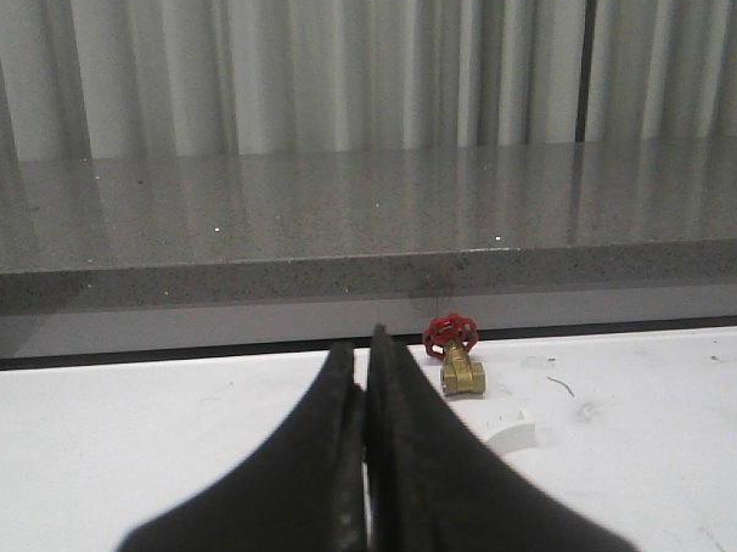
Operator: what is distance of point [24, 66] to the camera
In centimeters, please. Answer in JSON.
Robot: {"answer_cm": 104.9}
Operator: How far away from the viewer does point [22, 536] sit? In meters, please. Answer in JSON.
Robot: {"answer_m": 0.371}
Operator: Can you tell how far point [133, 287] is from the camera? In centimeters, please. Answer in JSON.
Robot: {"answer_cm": 55.8}
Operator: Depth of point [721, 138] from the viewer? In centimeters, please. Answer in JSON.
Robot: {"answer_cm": 115.1}
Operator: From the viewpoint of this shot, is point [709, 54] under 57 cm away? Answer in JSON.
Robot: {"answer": false}
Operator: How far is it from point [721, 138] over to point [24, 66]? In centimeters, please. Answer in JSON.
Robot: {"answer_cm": 129.9}
